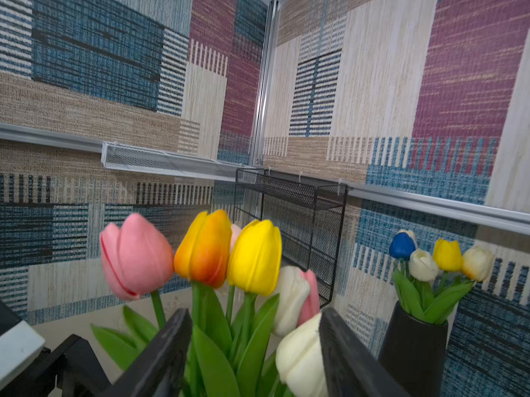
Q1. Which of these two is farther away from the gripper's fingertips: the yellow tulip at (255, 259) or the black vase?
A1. black vase

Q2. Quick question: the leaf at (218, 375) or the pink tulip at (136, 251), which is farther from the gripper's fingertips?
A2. pink tulip

